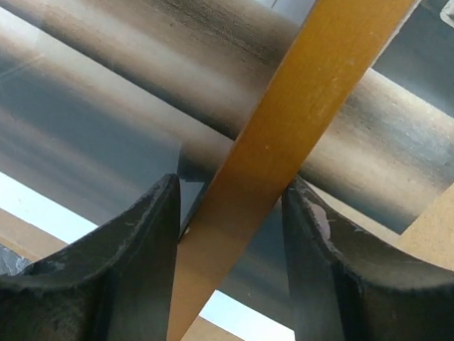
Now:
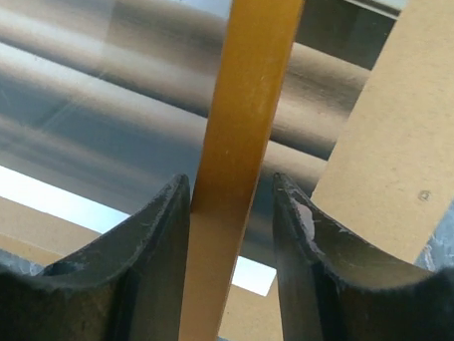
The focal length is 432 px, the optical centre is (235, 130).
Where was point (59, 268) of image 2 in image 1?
on the gripper
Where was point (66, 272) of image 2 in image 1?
on the gripper
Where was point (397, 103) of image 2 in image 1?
out of view
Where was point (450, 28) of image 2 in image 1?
out of view
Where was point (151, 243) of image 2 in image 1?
on the gripper
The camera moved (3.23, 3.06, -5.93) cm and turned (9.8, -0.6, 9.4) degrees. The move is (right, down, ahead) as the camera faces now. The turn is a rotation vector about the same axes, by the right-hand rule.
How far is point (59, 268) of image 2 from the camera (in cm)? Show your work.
In image 1: it moves with the camera, so can't triangulate
Estimated depth ~ 7.3 cm
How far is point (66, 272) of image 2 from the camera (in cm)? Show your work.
In image 1: it moves with the camera, so can't triangulate
Estimated depth ~ 7.1 cm
